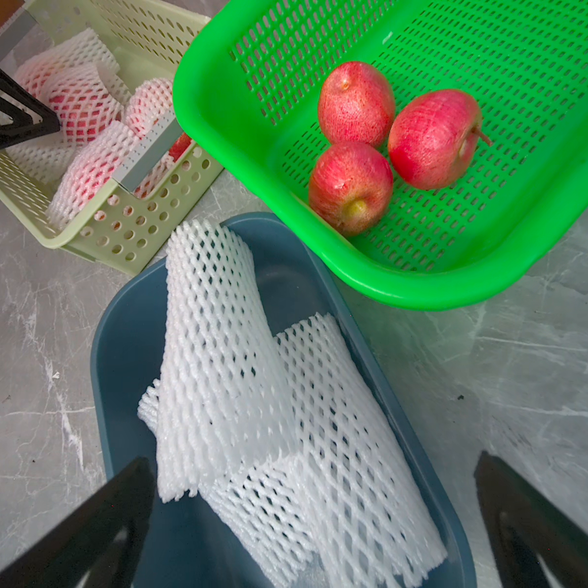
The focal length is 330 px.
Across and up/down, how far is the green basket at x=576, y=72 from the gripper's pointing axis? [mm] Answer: 207 mm right, 114 mm up
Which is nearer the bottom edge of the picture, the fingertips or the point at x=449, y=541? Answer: the point at x=449, y=541
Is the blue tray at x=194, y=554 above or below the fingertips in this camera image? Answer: below
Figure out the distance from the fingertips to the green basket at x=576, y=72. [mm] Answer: 343 mm
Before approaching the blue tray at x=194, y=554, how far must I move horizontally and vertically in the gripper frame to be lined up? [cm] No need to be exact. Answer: 8 cm left, 15 cm down
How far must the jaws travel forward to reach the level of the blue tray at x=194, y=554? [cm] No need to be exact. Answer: 5 cm
